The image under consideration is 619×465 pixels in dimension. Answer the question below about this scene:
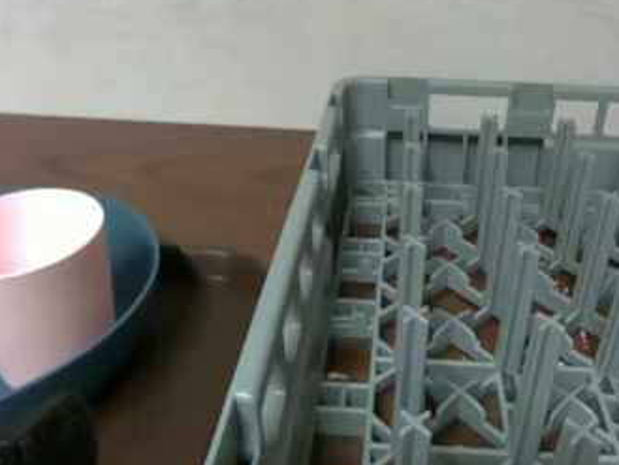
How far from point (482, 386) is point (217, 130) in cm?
40.3

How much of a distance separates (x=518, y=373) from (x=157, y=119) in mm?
463

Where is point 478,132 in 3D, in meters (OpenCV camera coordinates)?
(0.124, -0.073, 0.433)

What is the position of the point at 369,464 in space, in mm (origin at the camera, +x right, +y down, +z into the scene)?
(28, 104, 275)

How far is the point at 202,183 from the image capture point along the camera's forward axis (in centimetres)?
52.7

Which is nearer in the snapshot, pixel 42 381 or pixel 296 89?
pixel 42 381

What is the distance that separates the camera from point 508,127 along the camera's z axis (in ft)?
1.419

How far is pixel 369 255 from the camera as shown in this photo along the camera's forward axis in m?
0.407

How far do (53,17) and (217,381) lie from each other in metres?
0.435

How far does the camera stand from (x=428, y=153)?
0.446 m

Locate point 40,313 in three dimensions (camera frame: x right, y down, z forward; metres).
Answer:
(-0.118, 0.036, 0.287)

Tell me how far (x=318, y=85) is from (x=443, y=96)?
149 mm

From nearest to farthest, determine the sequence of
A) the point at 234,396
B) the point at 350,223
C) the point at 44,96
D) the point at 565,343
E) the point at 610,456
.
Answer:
the point at 234,396, the point at 610,456, the point at 565,343, the point at 350,223, the point at 44,96

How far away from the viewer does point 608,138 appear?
1.365ft

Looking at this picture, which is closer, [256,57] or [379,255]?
[379,255]

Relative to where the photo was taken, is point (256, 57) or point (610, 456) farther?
point (256, 57)

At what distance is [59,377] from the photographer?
0.957 ft

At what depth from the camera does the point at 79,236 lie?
319 millimetres

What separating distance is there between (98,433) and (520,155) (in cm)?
32.7

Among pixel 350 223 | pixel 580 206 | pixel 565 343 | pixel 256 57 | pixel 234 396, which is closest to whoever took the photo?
pixel 234 396

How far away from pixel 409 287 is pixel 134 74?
0.410m

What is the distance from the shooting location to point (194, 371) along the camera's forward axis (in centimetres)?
34.4

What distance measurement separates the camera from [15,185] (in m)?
0.533
